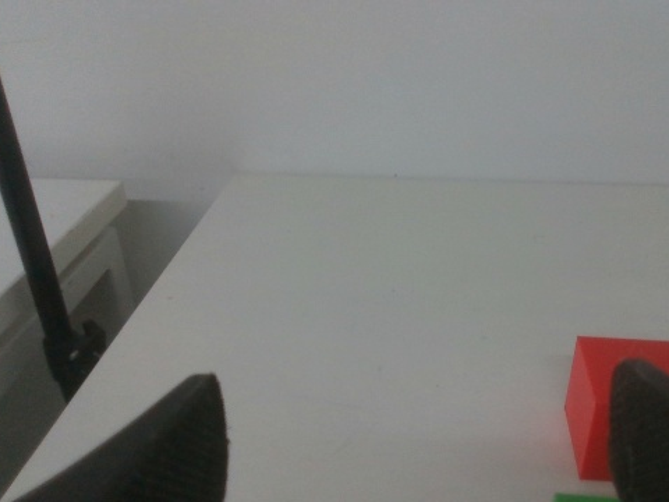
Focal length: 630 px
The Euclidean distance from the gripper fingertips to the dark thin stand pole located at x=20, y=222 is forty-three centimetres.
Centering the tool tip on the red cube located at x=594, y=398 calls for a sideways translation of nine centimetres right.
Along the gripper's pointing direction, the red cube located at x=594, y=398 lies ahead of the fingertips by sixteen centimetres.
